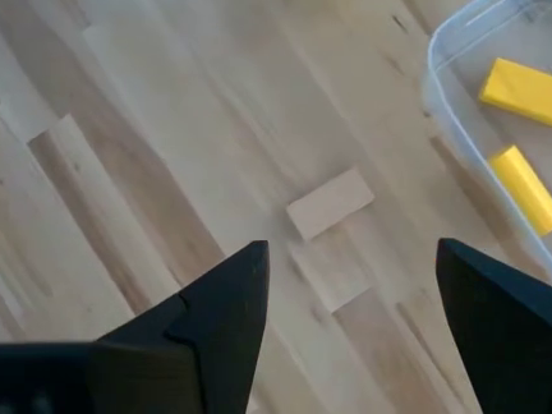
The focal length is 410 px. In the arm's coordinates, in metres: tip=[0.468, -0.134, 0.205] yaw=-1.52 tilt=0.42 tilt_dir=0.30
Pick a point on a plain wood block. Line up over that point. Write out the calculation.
Plain wood block: at (332, 203)
Spot straight below the gripper: (361, 221)
Gap right in the picture ≈ -0.020 m
Gap up in the picture ≈ 0.013 m
Picture right, in the arm's axes = (cos(yaw), sin(yaw)) = (cos(-1.52), sin(-1.52)) = (0.051, -0.999)
Picture up, in the arm's axes = (-sin(yaw), cos(yaw)) = (0.999, 0.051)
Move = gap right × picture right + gap up × picture up = -0.020 × (0.051, -0.999) + 0.013 × (0.999, 0.051) = (0.012, 0.021) m
Goal = tip + move = (0.468, -0.134) + (0.012, 0.021) = (0.480, -0.113) m
Distance to move = √(0.012² + 0.021²) = 0.024 m
Lined up to begin with (within 0.02 m)? 0.024 ≥ 0.02, so no
